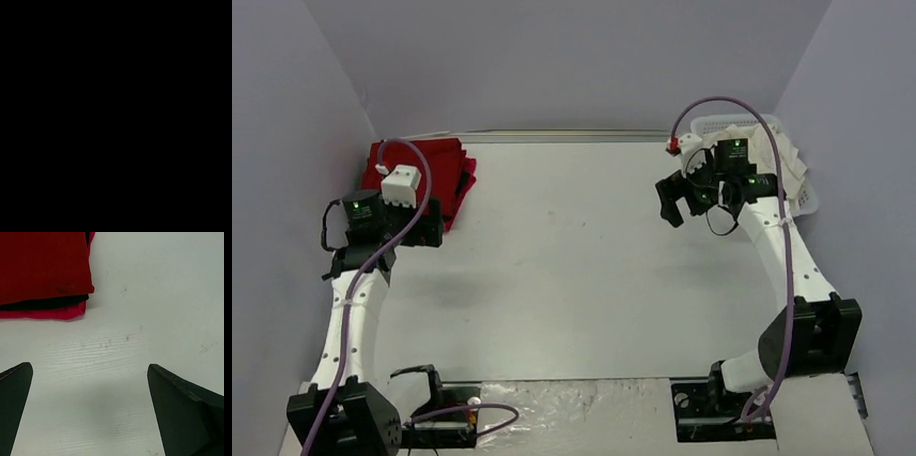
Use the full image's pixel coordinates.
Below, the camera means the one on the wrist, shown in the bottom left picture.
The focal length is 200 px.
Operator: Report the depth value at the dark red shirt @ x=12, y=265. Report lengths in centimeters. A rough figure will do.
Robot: Approx. 27 cm.
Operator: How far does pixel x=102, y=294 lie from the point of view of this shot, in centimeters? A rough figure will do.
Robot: Approx. 35 cm.
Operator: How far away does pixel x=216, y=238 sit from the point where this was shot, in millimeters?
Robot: Approx. 370 mm.
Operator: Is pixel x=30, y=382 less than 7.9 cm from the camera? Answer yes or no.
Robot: No.
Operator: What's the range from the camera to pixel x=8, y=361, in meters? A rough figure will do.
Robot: Approx. 0.32 m.
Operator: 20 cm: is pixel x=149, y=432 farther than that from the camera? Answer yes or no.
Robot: Yes.
